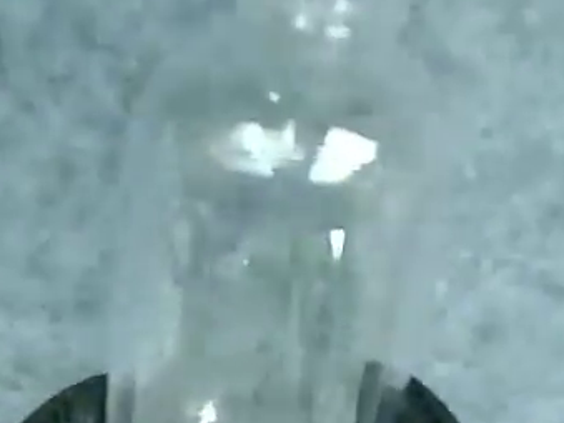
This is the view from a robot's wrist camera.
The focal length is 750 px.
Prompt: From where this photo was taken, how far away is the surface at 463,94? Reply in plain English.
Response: In camera coordinates, the surface at 463,94 has a depth of 0.110 m.

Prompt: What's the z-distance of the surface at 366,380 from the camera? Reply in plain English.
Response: The camera sees the surface at 366,380 at a depth of 0.116 m.

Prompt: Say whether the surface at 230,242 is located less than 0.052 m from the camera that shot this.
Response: no

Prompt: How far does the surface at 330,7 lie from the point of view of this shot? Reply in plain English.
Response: Looking through the camera, the surface at 330,7 is about 0.105 m away.

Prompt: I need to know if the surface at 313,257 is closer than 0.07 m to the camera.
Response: no

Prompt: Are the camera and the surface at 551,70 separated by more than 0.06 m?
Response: yes

